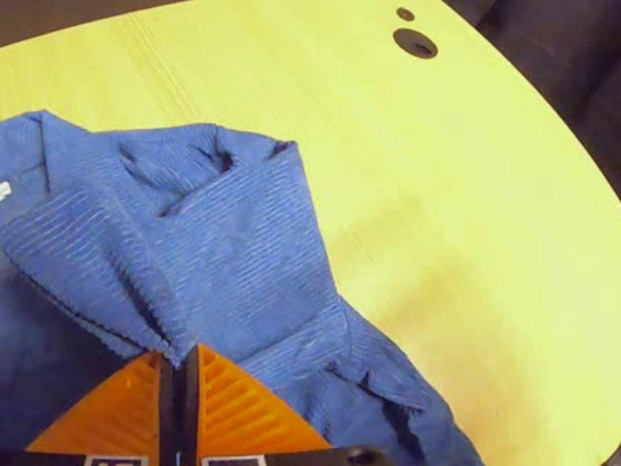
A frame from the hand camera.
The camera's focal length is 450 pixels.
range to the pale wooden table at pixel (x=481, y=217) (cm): 39.4
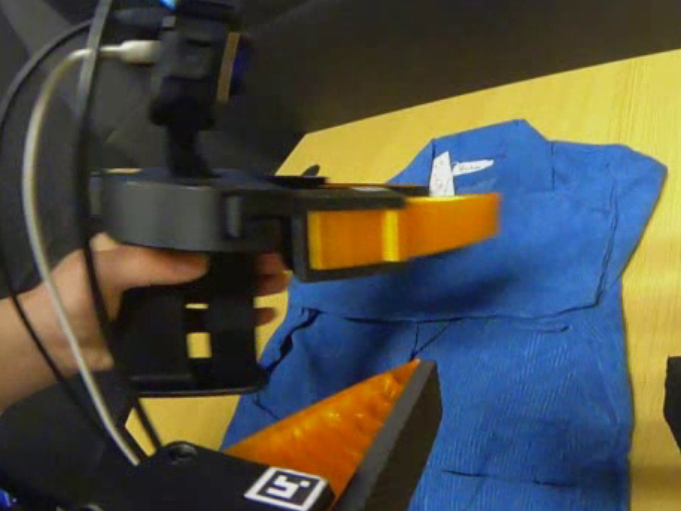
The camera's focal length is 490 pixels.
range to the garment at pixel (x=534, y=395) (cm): 30.4
